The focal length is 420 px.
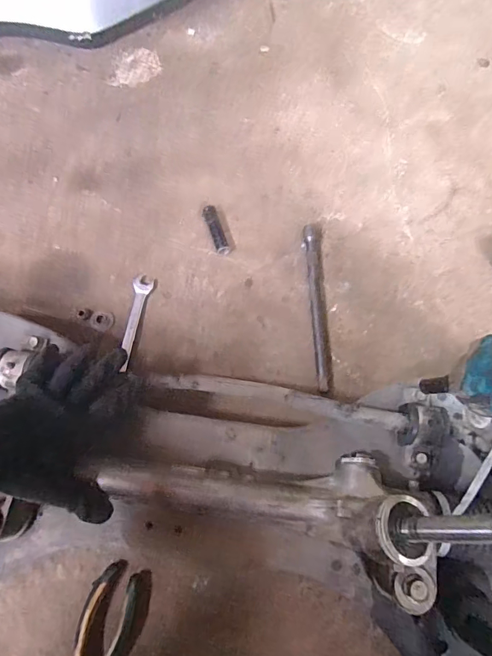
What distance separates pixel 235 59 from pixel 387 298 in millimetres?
510

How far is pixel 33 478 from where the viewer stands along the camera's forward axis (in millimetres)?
399

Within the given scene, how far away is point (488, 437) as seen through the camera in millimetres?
473

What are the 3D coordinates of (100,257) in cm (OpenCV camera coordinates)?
(-21.2, -10.2, 61.9)

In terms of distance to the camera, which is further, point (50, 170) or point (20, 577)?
point (50, 170)

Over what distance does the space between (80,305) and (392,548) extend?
0.478 meters

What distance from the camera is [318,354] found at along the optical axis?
569 millimetres

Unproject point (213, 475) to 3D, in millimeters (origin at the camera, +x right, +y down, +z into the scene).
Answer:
(-33, 150, 431)

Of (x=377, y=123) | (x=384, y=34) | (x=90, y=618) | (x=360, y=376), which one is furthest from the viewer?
(x=384, y=34)

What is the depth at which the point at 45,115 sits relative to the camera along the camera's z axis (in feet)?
2.314

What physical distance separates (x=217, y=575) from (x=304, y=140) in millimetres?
642

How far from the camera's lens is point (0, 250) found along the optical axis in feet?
1.999

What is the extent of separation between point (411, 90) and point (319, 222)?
0.333m

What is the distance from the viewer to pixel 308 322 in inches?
23.32

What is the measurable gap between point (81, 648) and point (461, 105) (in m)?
0.945

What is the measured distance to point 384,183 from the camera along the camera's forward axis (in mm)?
681

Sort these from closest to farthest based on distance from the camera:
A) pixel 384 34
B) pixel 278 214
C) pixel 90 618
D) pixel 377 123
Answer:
pixel 90 618 → pixel 278 214 → pixel 377 123 → pixel 384 34

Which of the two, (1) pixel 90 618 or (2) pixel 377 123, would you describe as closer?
(1) pixel 90 618

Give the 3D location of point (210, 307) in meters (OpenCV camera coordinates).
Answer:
(-0.050, -0.029, 0.603)

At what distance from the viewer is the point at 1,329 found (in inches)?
19.47

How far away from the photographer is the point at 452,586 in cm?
44.6

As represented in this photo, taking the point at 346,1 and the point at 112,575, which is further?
the point at 346,1

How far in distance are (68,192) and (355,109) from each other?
49.6 cm
